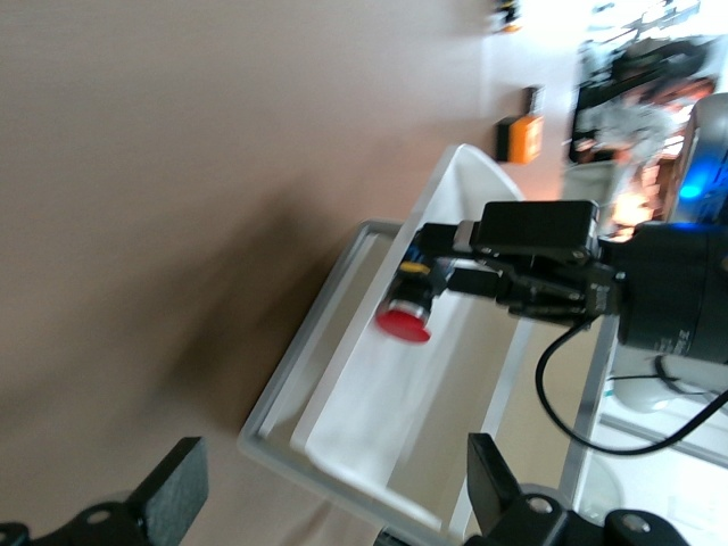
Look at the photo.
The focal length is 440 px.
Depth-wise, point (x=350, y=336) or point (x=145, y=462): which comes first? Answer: point (x=350, y=336)
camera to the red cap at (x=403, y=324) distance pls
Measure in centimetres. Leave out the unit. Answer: 31.0
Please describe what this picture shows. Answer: A black robot arm holds a small object with a red end over an open white container on a brown surface, with dark gripper fingers at the lower edge and orange-and-black items near the top.
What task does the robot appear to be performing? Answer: A robot arm appears to be placing a small red-ended object into a white container or lifting it out.
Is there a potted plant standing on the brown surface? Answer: No, there is no potted plant on the brown surface.
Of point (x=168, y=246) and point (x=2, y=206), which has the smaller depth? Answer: point (x=2, y=206)
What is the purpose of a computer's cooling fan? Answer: A cooling fan moves air through the computer to carry heat away from its components.
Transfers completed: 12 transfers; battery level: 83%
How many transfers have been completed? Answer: A total of 12 transfers have been completed.
